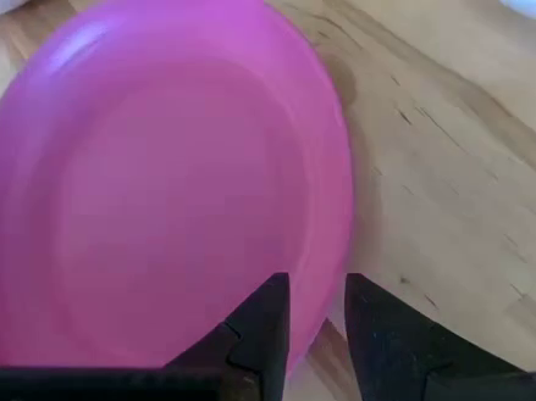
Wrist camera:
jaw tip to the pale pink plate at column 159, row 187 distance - 0.107 m
